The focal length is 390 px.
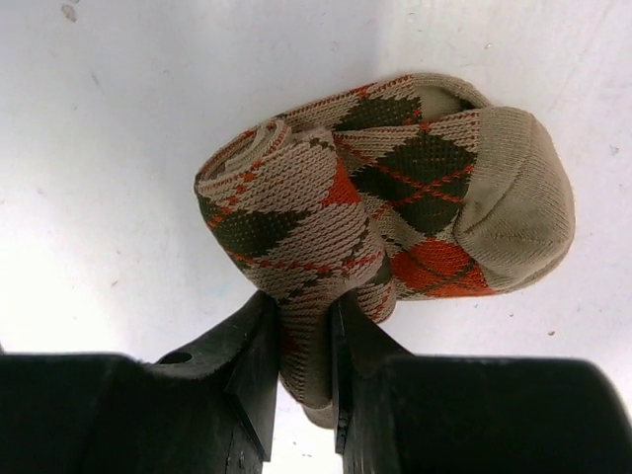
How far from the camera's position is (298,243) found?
106mm

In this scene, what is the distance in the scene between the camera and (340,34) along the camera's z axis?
117 millimetres

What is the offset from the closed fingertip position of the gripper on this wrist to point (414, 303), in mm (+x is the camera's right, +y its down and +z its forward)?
(46, 12, 24)

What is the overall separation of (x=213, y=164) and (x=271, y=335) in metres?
0.053

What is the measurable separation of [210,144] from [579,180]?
0.131 metres

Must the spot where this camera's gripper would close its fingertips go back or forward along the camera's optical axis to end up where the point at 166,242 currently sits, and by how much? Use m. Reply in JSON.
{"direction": "forward", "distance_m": 0.020}

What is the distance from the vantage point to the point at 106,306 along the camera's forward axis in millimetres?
197

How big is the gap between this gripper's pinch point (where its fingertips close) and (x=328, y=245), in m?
0.045

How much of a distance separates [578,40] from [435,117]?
45 millimetres

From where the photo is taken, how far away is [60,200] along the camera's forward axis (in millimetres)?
163

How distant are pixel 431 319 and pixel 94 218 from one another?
0.156 m

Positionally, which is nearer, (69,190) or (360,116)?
(360,116)

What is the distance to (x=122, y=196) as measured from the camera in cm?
15.8

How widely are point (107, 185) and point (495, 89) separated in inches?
5.82

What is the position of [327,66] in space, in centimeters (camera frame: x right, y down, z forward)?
(0.1, -5.3, 12.3)

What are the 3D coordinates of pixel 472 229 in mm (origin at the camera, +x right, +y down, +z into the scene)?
(45, -2, 118)

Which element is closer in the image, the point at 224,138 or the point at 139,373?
the point at 139,373

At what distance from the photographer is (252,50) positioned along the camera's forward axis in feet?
0.401

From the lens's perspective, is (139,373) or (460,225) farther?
(460,225)

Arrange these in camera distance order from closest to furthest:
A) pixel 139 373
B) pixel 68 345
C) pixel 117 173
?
1. pixel 139 373
2. pixel 117 173
3. pixel 68 345

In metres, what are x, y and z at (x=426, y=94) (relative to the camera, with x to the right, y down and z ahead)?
(0.030, -0.042, 0.115)

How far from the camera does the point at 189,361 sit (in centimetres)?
7.0

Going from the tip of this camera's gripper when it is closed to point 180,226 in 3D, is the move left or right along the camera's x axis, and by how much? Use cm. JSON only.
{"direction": "left", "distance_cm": 5.5}

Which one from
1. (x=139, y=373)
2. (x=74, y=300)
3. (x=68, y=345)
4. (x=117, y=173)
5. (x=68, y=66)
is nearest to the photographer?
(x=139, y=373)

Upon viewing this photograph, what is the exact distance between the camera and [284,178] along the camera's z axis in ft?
0.331

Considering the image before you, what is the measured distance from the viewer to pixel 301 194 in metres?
0.102

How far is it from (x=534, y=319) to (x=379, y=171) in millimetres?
109
